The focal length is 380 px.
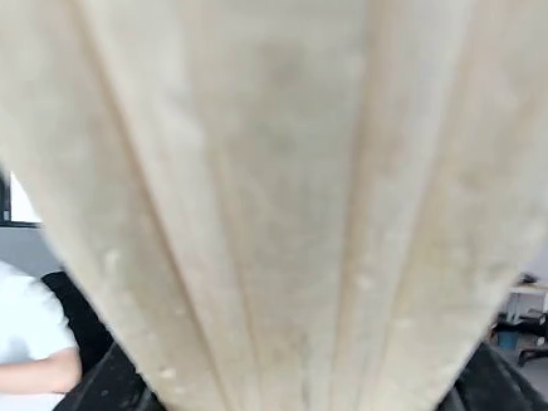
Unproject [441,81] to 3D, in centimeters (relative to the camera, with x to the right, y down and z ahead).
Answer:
(1.6, -1.2, 3.8)

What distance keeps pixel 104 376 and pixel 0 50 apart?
4.7 cm

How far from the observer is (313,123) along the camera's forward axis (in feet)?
0.128

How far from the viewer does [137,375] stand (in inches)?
2.33

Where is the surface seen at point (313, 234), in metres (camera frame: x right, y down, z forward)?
(0.005, 0.003, 0.043)

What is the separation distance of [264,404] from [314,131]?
0.042 m

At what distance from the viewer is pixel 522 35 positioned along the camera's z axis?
0.037m

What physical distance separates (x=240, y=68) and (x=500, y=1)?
0.024 meters

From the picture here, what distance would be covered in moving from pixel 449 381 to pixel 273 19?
0.176 ft

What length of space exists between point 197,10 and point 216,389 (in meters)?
0.049

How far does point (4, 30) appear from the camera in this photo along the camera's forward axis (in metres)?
0.038

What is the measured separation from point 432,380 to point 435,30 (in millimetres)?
47

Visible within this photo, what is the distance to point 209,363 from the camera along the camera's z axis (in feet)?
0.177

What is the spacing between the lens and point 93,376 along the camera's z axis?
0.060 meters

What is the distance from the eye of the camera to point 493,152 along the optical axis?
4.0cm

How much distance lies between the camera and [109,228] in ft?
0.149

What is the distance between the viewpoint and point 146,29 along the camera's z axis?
3.7 cm

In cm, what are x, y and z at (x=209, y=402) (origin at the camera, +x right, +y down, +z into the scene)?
(-1.1, 3.2, 5.8)
